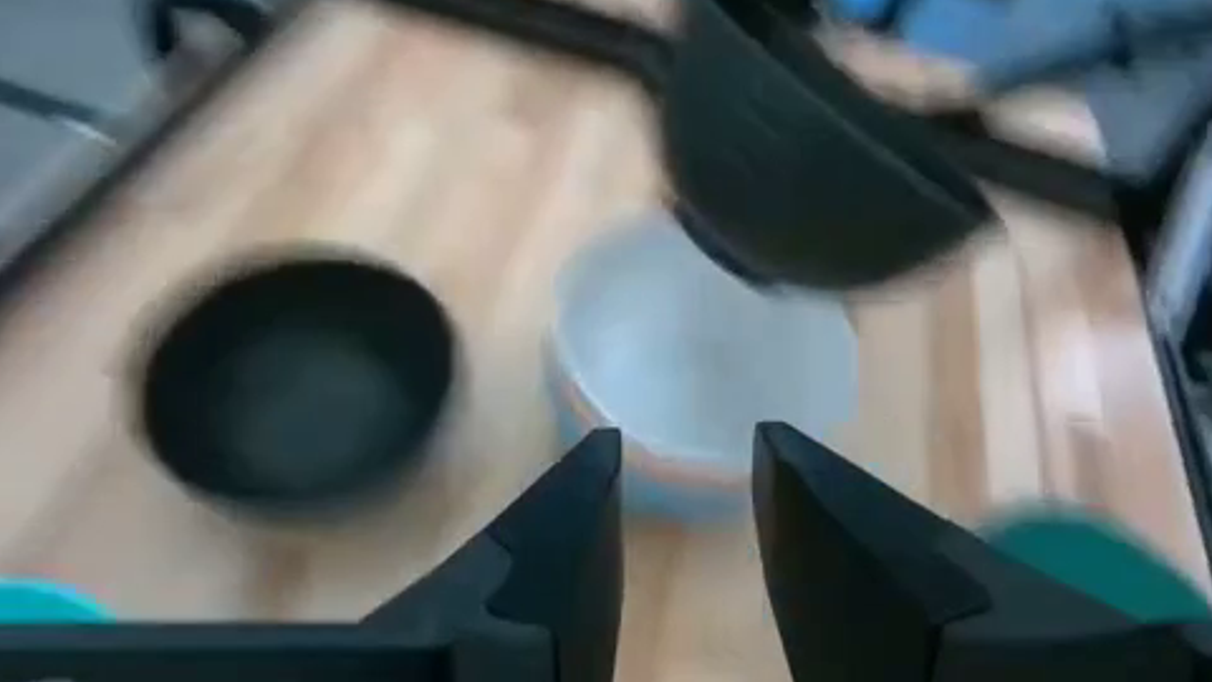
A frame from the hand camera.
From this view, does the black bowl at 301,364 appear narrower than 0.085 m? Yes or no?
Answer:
No.
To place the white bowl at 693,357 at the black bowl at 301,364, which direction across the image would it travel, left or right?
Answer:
Left.
